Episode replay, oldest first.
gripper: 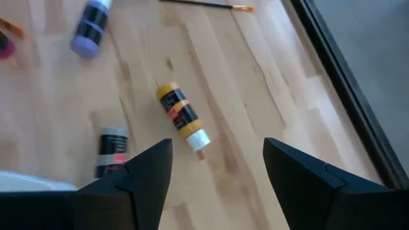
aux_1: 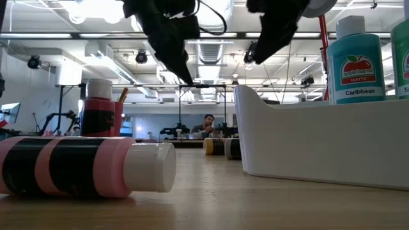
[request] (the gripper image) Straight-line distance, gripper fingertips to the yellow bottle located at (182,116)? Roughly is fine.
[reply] 7 inches
